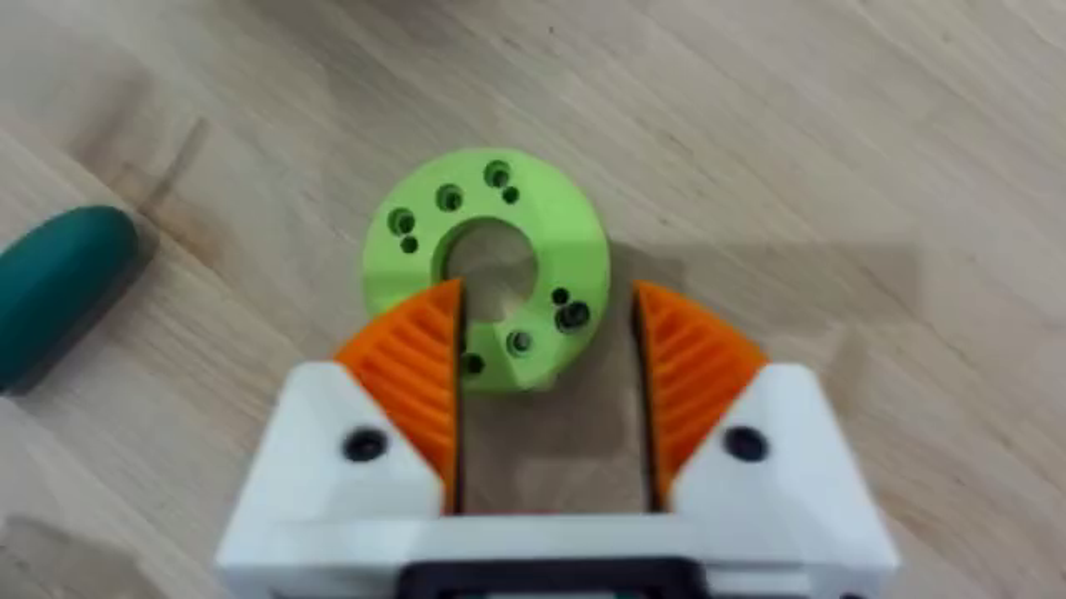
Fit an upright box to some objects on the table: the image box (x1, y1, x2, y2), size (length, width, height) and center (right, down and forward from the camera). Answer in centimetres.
1. green ring disc: [363, 148, 610, 393]; [8.6, 7.9, 2.0]; [-1.4, -1.3, 22.4] cm

